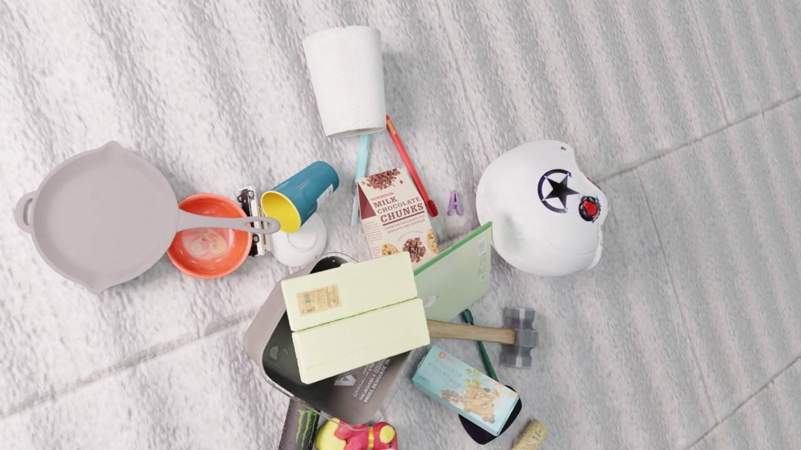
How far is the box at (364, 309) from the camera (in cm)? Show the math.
Edges: (291, 337), (423, 302)
True size ≈ 17.8 cm
Apparent size = √((423 - 291)² + (337 - 302)²) = 137 px
Focal length ≈ 570 px
Depth = focal length · true size / apparent size = 570 · 17.8 / 137 = 74.1 cm
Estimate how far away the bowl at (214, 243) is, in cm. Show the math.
Edges: (209, 193), (209, 279)
True size ≈ 13.1 cm
Apparent size = 279 - 193 = 86 px
Depth = focal length · true size / apparent size = 570 · 13.1 / 86 = 86.8 cm
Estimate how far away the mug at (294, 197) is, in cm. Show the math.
Edges: (328, 163), (273, 218)
True size ≈ 12.6 cm
Apparent size = √((328 - 273)² + (218 - 163)²) = 78 px
Depth = focal length · true size / apparent size = 570 · 12.6 / 78 = 92.1 cm
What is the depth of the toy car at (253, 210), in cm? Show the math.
Edges: (245, 186), (260, 256)
True size ≈ 11.5 cm
Apparent size = √((260 - 245)² + (256 - 186)²) = 72 px
Depth = focal length · true size / apparent size = 570 · 11.5 / 72 = 91.0 cm
